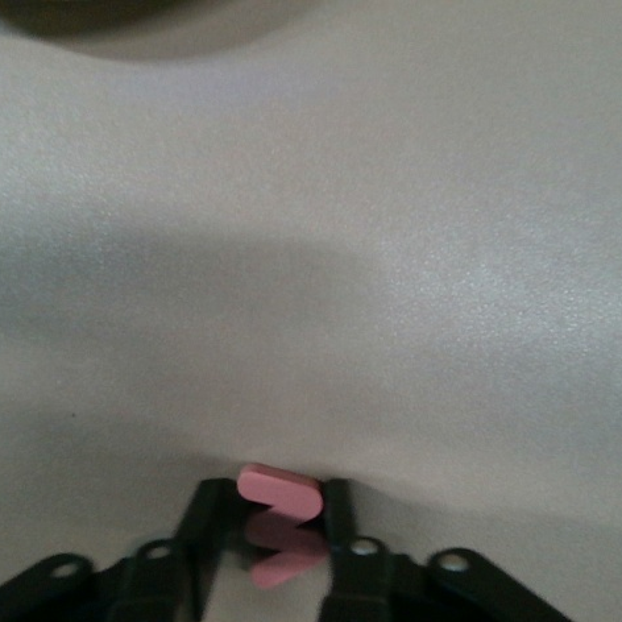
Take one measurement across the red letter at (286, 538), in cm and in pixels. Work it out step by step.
Physical span ≈ 3.3 cm
Opposite edges: (276, 468), (293, 578)
Span in pixels = sqrt((293 - 276)^2 + (578 - 468)^2) = 111 px
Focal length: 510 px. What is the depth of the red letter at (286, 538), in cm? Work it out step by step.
Distance = focal length * physical span / span in pixels = 510 * 3.3 / 111 = 15.2 cm
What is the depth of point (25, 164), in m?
0.152
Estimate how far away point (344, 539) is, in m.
0.121
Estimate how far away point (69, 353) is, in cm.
15.6
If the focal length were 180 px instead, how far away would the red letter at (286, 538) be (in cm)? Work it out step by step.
Distance = focal length * physical span / span in pixels = 180 * 3.3 / 111 = 5.4 cm
